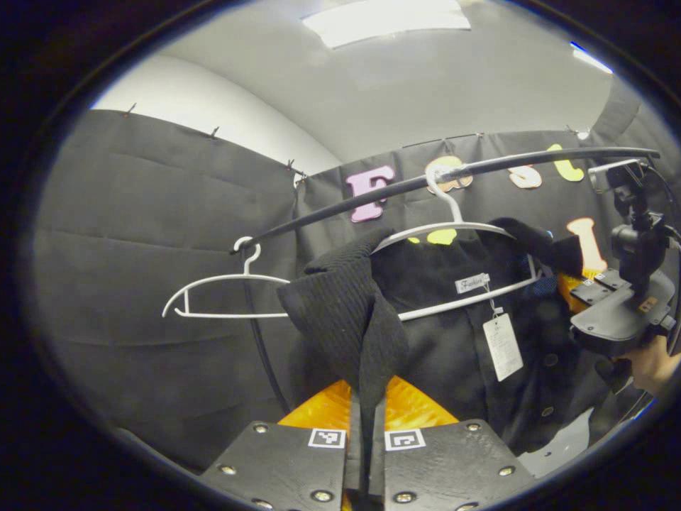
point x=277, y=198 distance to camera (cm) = 128
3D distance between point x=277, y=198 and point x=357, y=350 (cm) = 131
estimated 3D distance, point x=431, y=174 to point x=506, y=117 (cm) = 246
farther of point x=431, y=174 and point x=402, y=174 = point x=402, y=174
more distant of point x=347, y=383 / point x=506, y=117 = point x=506, y=117
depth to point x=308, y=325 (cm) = 12
